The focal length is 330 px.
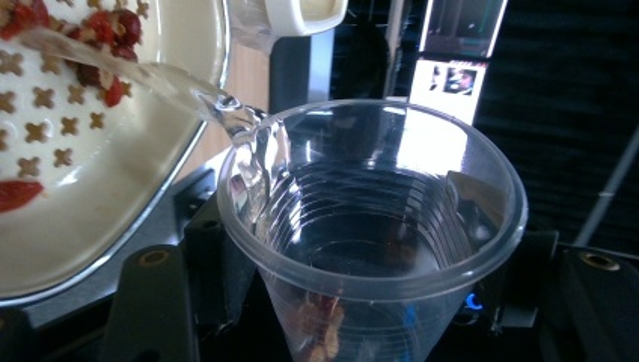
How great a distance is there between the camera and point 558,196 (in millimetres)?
2467

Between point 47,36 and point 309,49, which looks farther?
point 309,49

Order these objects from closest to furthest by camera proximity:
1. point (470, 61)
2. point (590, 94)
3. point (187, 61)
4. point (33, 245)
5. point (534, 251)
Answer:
1. point (534, 251)
2. point (33, 245)
3. point (187, 61)
4. point (470, 61)
5. point (590, 94)

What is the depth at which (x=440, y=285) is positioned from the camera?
0.202 ft

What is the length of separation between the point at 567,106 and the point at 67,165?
8.808 ft

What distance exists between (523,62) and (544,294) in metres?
2.46

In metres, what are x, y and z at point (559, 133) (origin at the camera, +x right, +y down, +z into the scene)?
(1.646, -0.323, 2.222)

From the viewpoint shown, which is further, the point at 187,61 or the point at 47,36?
the point at 187,61

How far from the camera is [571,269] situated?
0.06m

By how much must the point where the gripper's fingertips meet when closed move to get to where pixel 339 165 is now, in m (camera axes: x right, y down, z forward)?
(0.000, -0.013, 0.029)

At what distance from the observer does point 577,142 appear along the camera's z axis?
87.81 inches

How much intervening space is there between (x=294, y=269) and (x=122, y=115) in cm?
11.3

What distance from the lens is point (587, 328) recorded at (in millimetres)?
54

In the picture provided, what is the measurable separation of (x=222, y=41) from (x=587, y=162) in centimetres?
288.0

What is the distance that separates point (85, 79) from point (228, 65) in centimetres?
6.1

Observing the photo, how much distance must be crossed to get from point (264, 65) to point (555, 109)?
2.35m

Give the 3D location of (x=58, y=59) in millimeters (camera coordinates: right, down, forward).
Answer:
(-84, -39, 105)

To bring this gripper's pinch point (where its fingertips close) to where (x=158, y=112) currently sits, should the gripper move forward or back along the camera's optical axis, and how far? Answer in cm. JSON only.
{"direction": "forward", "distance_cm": 2.9}

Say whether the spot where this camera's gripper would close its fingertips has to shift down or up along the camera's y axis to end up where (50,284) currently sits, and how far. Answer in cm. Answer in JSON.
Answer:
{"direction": "down", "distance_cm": 2.2}

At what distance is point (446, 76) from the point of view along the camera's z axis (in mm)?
1950

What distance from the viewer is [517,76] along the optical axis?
6.863ft

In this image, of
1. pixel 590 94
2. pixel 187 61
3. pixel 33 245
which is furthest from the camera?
pixel 590 94

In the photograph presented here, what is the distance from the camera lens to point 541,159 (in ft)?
7.70

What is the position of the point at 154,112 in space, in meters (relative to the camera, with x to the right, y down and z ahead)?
(-0.071, -0.030, 0.141)

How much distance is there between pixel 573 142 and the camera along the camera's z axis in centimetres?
223.6

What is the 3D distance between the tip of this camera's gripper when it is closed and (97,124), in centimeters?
9.8
